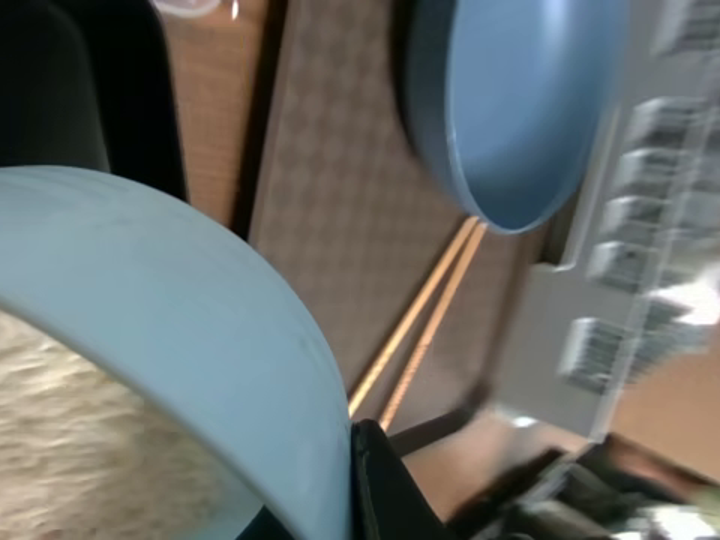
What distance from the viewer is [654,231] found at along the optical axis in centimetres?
40.5

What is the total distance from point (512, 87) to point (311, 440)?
0.339 metres

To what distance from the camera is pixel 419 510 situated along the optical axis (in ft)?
0.203

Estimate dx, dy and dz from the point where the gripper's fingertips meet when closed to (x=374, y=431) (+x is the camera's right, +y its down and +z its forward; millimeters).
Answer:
(7, -6, -12)

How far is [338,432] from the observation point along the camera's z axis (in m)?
0.082

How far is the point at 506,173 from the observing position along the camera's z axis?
0.355 m

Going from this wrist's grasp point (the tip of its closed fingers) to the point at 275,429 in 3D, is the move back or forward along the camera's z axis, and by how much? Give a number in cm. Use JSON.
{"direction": "back", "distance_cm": 3.0}

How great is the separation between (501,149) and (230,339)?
1.071ft

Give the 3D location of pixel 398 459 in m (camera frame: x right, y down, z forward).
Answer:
(0.006, 0.029, 0.075)

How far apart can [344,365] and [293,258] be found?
90 mm

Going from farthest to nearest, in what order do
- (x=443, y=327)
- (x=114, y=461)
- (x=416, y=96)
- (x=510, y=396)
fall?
(x=510, y=396)
(x=443, y=327)
(x=416, y=96)
(x=114, y=461)

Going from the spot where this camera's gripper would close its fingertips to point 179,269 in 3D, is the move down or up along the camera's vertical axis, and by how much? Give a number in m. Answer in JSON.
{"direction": "up", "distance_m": 0.034}

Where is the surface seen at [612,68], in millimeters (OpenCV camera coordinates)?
(179, -143, 351)

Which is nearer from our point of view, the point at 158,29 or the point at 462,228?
the point at 158,29

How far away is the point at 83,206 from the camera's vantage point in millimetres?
72

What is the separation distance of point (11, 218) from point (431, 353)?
0.343 meters

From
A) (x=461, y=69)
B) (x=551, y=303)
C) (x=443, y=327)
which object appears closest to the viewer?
(x=461, y=69)

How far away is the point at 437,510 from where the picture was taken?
19.13 inches

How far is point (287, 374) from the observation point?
0.075 metres

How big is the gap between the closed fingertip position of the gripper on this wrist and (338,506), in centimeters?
3.2

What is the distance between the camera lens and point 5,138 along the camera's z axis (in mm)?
150

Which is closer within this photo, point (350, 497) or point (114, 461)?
point (350, 497)

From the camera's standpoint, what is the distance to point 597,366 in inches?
17.27

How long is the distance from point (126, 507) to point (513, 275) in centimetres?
38.1

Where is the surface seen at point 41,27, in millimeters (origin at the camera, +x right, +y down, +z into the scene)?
(-101, -77, 149)

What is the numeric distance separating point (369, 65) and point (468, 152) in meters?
0.112

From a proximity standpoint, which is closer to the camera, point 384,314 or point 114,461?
point 114,461
